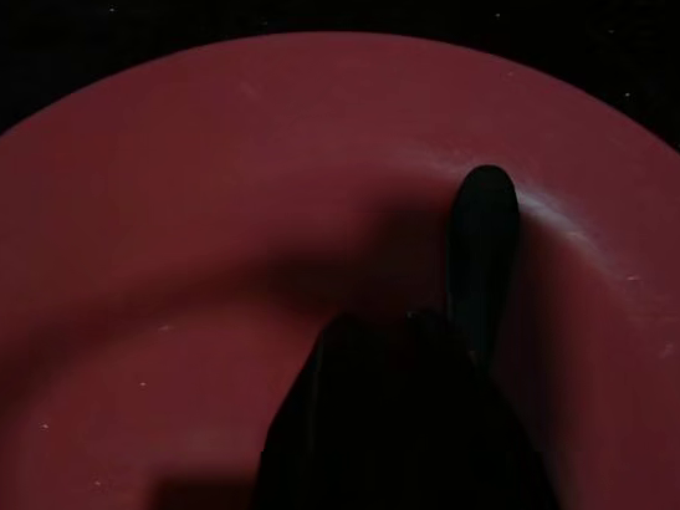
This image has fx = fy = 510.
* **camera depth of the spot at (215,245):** 11.5 centimeters
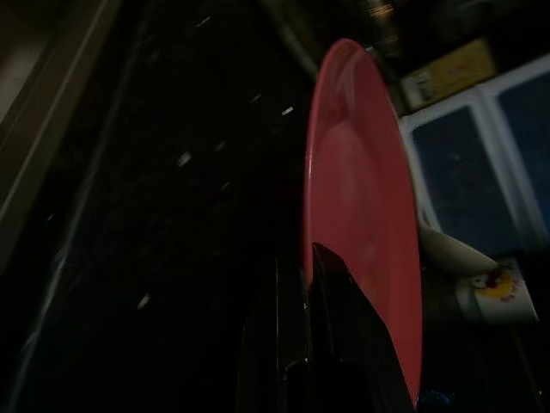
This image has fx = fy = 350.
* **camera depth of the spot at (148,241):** 11.6 centimeters
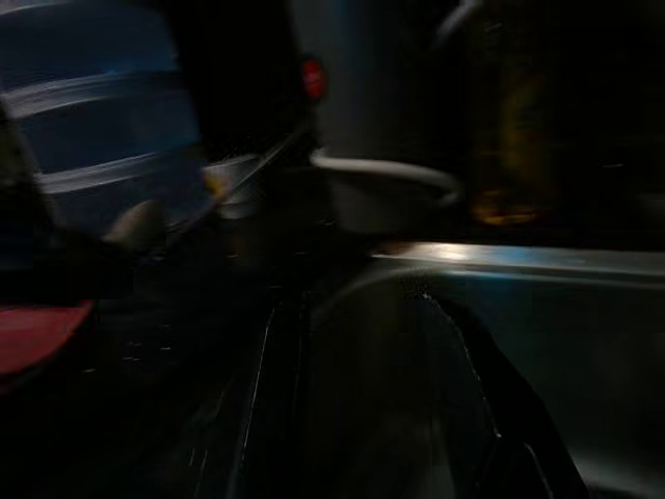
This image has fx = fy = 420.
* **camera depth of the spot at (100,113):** 55.8 centimeters
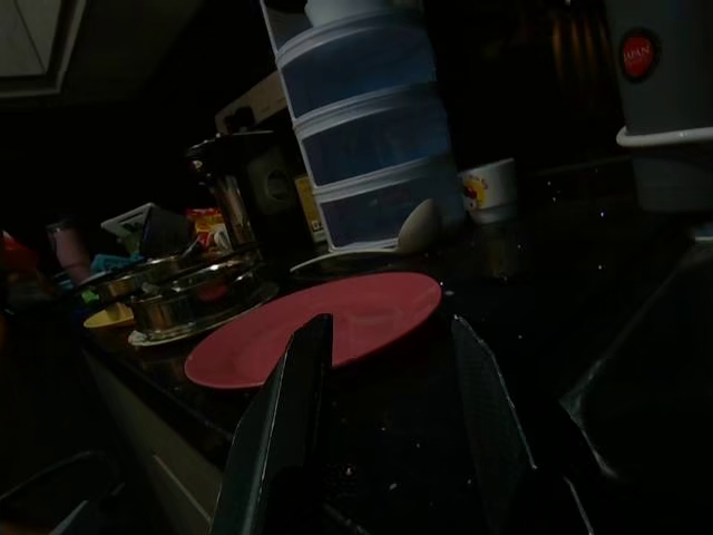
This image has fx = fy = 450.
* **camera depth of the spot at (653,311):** 35.7 centimeters
